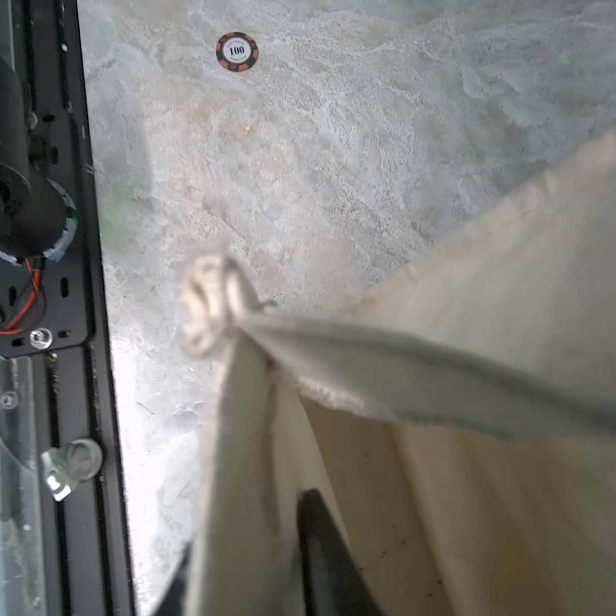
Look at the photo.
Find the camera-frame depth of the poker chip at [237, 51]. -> Close to 0.347 meters.
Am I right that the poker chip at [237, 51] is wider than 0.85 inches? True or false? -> True
